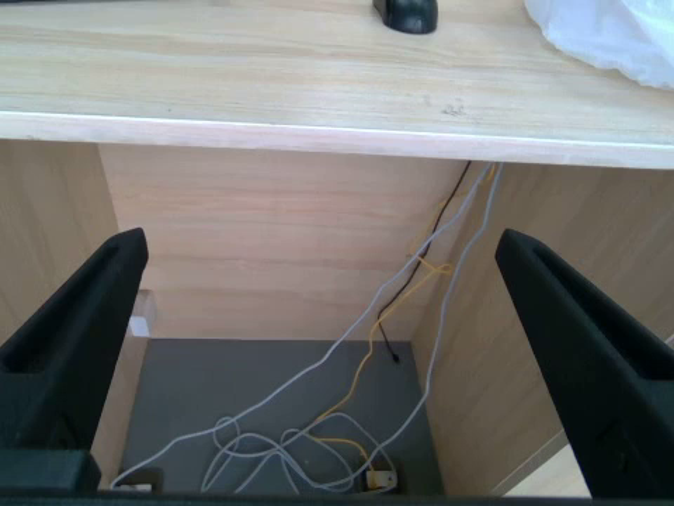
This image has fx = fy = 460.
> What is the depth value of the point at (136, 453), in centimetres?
About 107.6cm
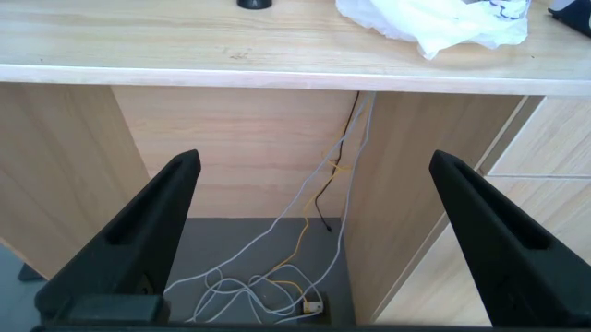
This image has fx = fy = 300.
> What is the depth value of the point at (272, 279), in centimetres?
About 118.8cm
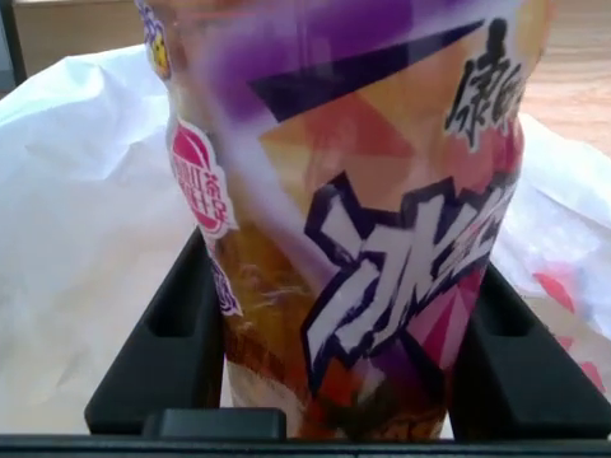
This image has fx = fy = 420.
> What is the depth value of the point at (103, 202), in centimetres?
About 11.9cm
